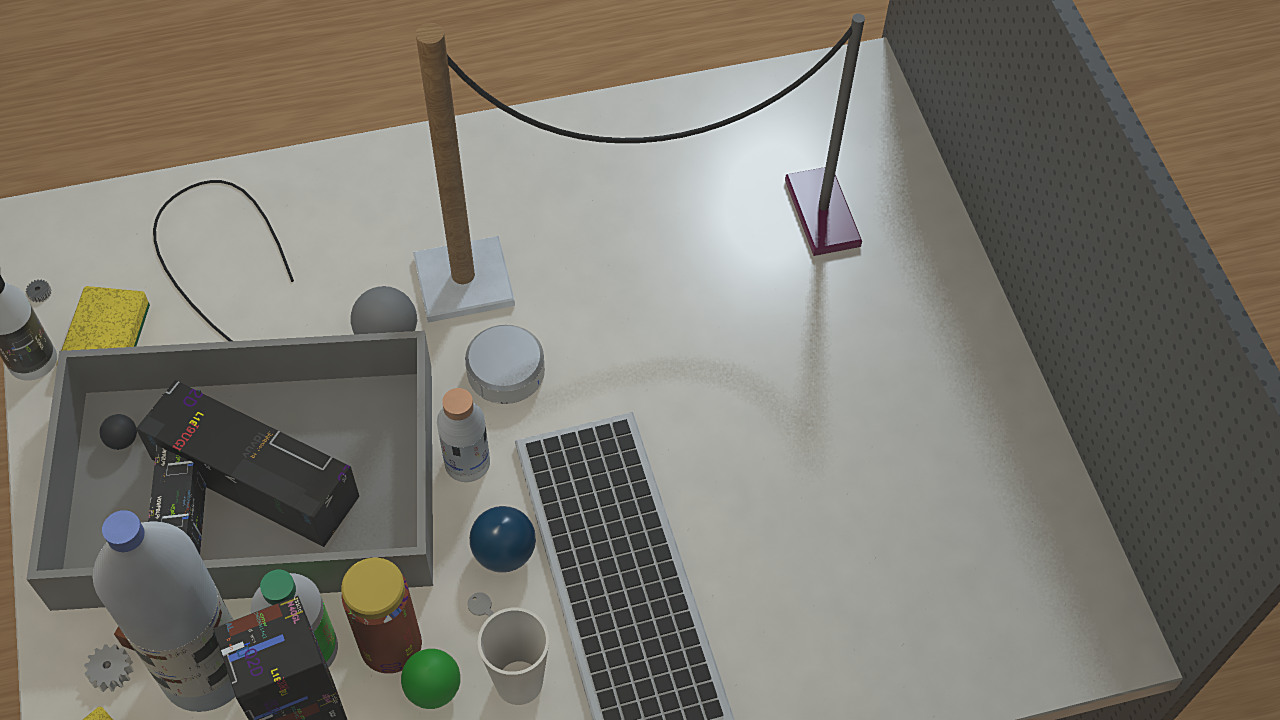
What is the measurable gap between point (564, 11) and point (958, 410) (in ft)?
4.949

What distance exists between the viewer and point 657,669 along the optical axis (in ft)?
4.965

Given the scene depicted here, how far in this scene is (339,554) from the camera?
4.954 feet

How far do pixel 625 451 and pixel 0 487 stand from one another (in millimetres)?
1213

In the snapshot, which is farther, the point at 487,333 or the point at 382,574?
the point at 487,333

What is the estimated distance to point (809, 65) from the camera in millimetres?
1962

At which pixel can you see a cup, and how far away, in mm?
[513,652], 1513 mm

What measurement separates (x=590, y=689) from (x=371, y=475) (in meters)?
0.333

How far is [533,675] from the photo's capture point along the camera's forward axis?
1.439 m

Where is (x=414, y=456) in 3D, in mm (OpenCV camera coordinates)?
(-239, 102, 1651)

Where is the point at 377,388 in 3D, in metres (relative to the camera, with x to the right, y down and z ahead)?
(-0.285, 0.031, 1.695)

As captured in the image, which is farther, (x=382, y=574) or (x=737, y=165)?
(x=737, y=165)

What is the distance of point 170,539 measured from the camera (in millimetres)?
1312

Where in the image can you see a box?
(252, 462)

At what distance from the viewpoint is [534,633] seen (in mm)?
1471

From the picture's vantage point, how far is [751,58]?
2.877m

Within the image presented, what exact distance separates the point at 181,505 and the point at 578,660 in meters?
0.425

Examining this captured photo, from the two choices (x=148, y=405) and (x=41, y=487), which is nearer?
(x=41, y=487)

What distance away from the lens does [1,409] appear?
245.3cm
